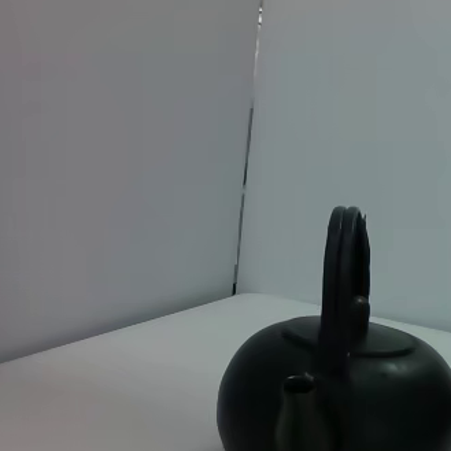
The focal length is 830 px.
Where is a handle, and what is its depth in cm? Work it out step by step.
Position in the image: (342, 328)
Edges: (340, 371), (352, 207)
Size in the image = √((352 - 340)² + (371 - 207)²) = 164 px
Real size ≈ 8.5 cm
Depth = focal length · real size / size in the image = 830 · 8.5 / 164 = 43.0 cm
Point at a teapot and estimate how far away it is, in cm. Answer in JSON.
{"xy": [342, 407], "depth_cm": 39.8}
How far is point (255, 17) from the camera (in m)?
0.86
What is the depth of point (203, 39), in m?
0.78
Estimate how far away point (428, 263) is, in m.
0.87
